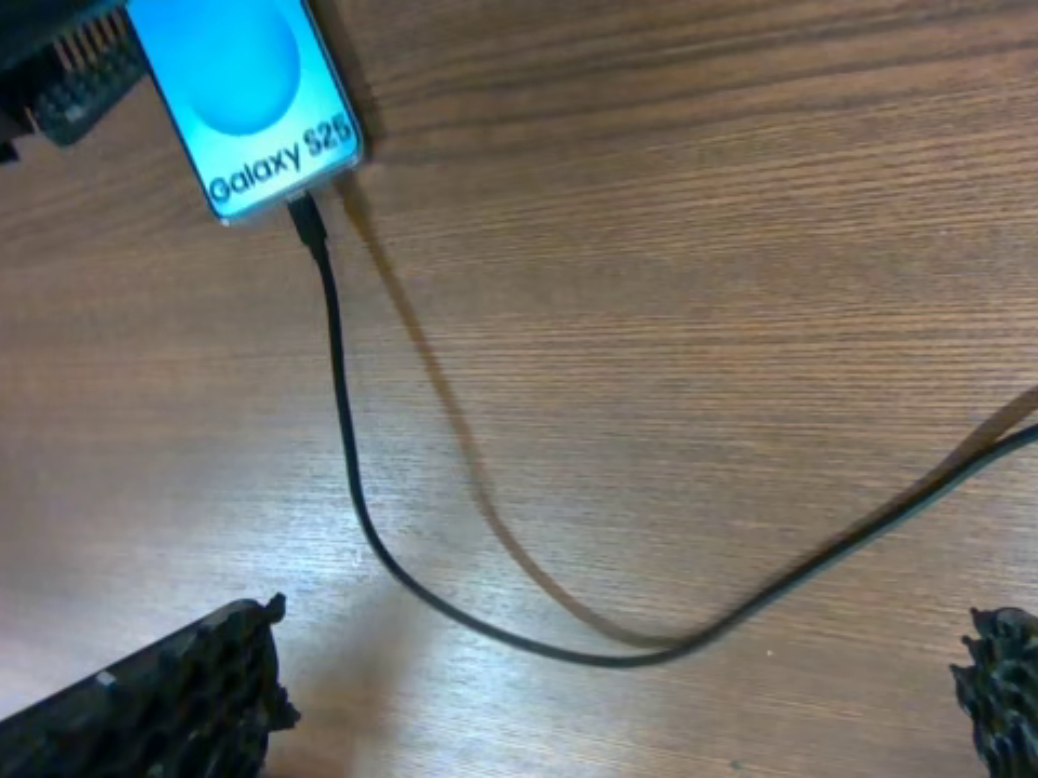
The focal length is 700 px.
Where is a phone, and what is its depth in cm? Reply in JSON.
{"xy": [247, 85], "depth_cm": 25.6}
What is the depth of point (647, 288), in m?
0.237
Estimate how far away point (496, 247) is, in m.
0.257
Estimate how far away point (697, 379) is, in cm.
23.8
